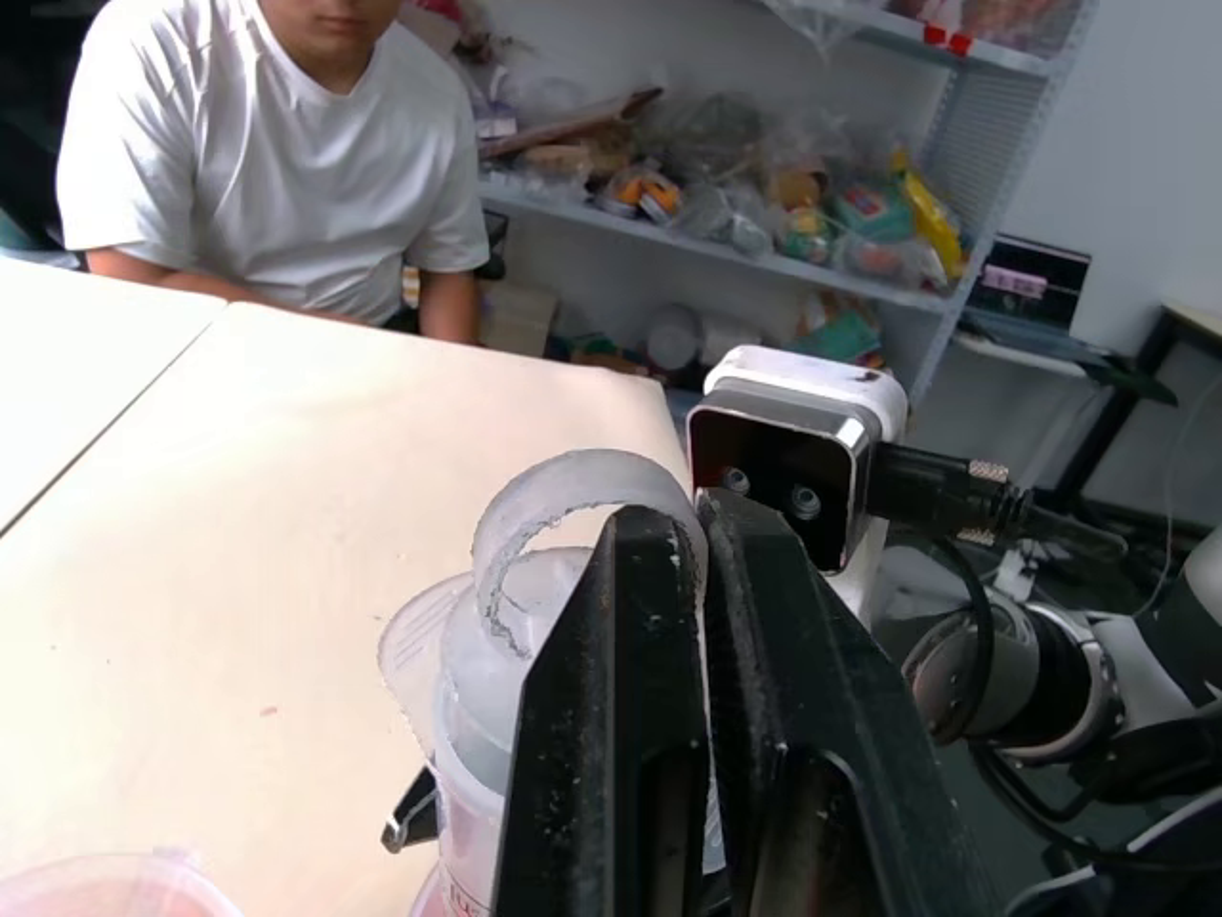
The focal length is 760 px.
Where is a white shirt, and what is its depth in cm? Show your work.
Pixel: (268, 142)
Opposite edges: (69, 114), (476, 191)
Size in pixels = √((476 - 69)² + (191 - 114)²) = 414 px
True size ≈ 45.8 cm
Distance = focal length × true size / size in pixels = 760 × 45.8 / 414 = 84.1 cm
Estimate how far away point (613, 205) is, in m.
1.427
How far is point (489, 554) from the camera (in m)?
0.096
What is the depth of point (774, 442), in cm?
18.7
